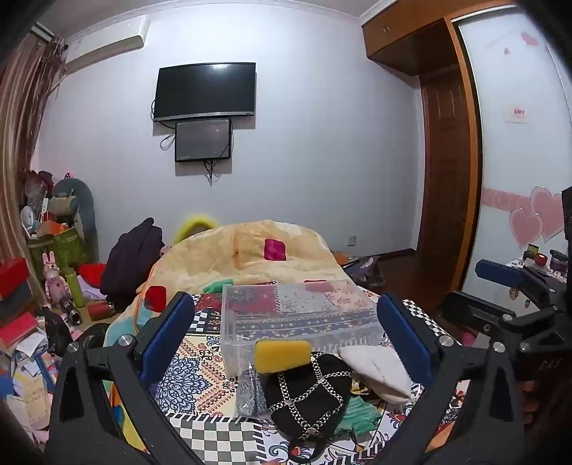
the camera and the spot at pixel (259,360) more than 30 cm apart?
no
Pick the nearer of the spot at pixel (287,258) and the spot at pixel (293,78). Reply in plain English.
When the spot at pixel (287,258) and the spot at pixel (293,78) are compared by distance to the camera, the closer is the spot at pixel (287,258).
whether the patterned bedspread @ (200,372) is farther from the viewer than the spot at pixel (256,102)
no
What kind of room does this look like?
A cluttered bedroom
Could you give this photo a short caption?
Robot grippers reach over a clear bin and a black bag with chains in a cluttered bedroom.
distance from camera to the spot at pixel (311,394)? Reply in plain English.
The spot at pixel (311,394) lies at roughly 19.3 cm from the camera.
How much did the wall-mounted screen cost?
Can't tell from the photo.
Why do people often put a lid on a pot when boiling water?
A lid traps heat, so the water boils sooner.
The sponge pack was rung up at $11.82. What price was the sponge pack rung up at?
The sponge pack was rung up at $11.82.
